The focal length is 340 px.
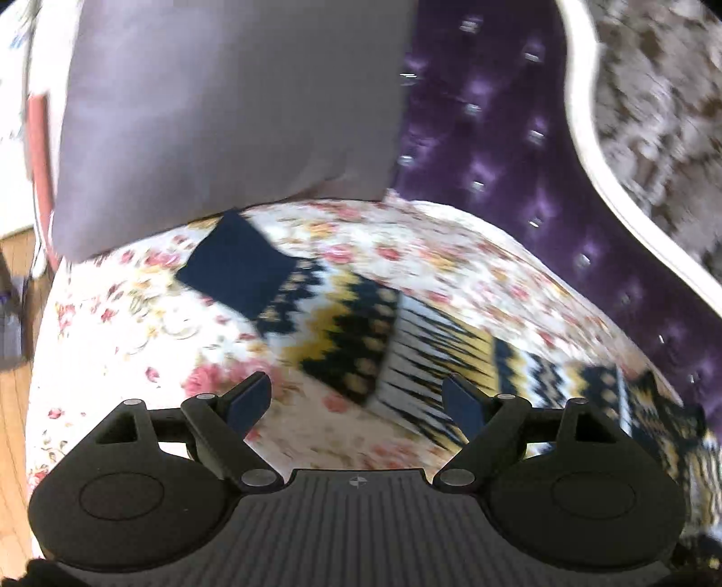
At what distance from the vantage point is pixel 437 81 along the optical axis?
374mm

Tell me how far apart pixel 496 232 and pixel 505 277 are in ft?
0.31

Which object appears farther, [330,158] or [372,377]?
[330,158]

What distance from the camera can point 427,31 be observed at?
330 millimetres

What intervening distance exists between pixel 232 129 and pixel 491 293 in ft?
0.88

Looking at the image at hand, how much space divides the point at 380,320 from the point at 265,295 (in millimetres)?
77

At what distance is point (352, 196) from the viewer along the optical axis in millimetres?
334

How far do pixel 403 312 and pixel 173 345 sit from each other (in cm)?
15.2

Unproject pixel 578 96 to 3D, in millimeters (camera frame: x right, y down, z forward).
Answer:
(323, -301, 342)

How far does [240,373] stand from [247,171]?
0.497 feet

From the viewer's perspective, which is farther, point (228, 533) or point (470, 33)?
point (470, 33)

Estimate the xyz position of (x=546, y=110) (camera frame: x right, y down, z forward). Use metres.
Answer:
(0.264, -0.268, 0.359)

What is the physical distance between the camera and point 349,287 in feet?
0.77

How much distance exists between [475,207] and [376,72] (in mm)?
251

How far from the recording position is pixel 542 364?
25.9cm

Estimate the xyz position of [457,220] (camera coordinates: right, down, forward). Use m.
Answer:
(0.133, -0.109, 0.422)

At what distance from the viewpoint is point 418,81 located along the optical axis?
380 mm

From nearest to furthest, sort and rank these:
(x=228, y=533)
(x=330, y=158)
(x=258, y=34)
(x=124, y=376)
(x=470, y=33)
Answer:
(x=228, y=533) → (x=124, y=376) → (x=258, y=34) → (x=330, y=158) → (x=470, y=33)

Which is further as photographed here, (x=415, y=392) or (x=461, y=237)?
(x=461, y=237)

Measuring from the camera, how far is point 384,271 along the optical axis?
27.3 centimetres

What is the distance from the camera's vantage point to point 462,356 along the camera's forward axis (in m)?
0.23

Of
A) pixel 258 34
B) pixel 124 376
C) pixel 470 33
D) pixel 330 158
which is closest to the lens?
pixel 124 376

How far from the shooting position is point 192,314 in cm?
18.3
